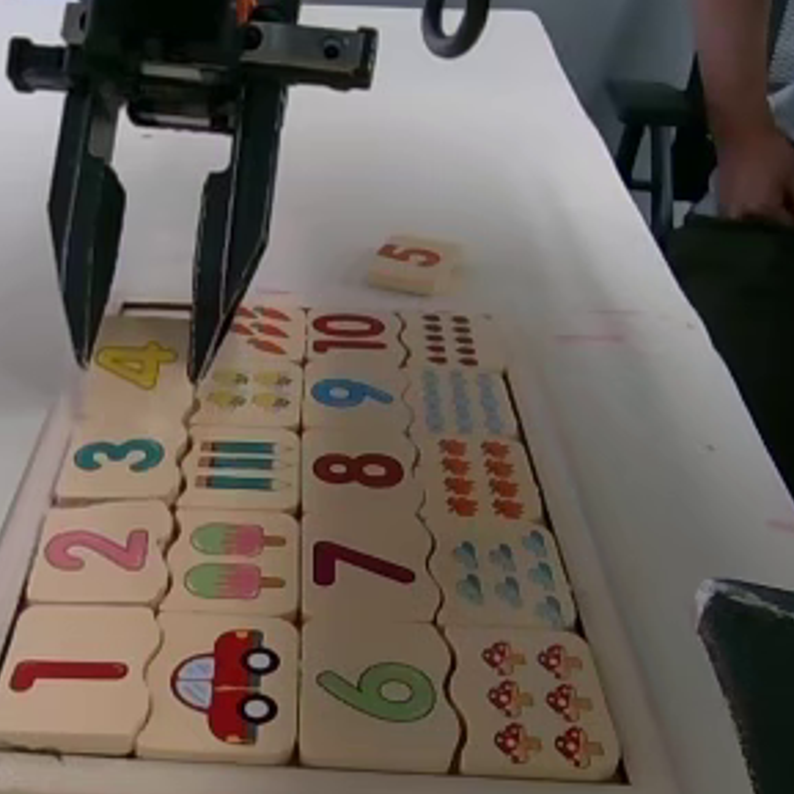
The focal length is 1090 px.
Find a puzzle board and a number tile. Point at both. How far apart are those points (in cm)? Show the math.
Puzzle board: at (300, 586), depth ~ 22.6 cm
Number tile: at (221, 677), depth ~ 20.0 cm
Difference across the image ~ 2.2 cm
Depth difference = 22.6 - 20.0 = 2.6 cm
Total distance = sqrt(difference across the image**2 + depth difference**2) = sqrt(2.2**2 + 2.6**2) = 3.4 cm
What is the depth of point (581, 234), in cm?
40.2
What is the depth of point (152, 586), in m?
0.222
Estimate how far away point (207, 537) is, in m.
0.236
